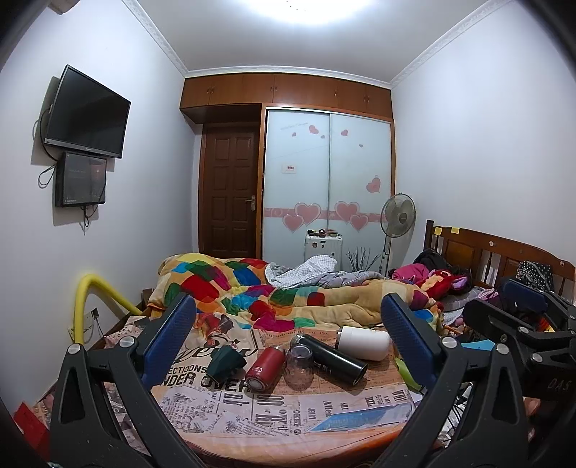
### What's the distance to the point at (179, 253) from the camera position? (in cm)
252.7

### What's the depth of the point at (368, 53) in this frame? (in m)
1.576

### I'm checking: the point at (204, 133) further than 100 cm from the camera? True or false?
True

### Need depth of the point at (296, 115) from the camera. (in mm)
2248

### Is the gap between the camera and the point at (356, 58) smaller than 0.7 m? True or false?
False

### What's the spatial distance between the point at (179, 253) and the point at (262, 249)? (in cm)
108.8

